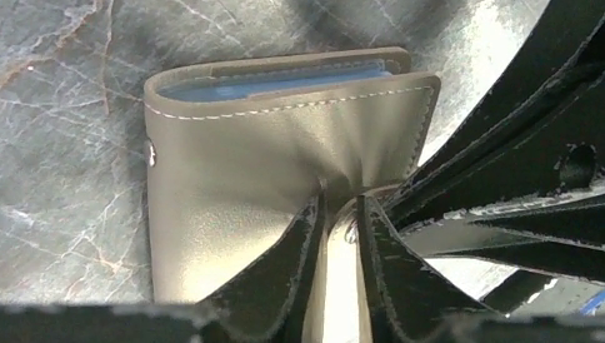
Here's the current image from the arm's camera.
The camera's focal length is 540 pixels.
Which lies at a shorter distance from the camera: the spot at pixel x=45, y=99 or the spot at pixel x=378, y=170?

spot at pixel x=45, y=99

Give the 3D distance separating the spot at pixel x=225, y=148 and the spot at pixel x=45, y=99. [centimetres]

3.9

Roughly how far is the spot at pixel x=85, y=242 from the spot at pixel x=446, y=55 in the actual scene, in centimetres?

11.4

